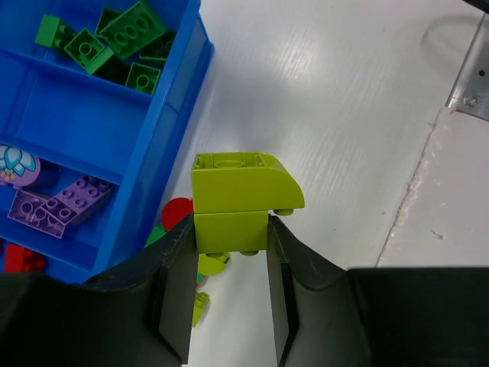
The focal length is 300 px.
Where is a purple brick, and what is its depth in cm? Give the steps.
Position in the image: (26, 210)
Endpoints: (33, 228), (45, 199)
Size in the image = √((45 − 33)² + (228 − 199)²) = 31 px
Physical size ≈ 3.1 cm
Distance = focal length × physical size ÷ size in the image = 300 × 3.1 ÷ 31 = 30.0 cm
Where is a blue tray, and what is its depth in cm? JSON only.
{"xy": [109, 131], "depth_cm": 32.3}
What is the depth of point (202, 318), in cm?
31.0
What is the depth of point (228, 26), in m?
0.320
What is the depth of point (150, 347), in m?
0.070
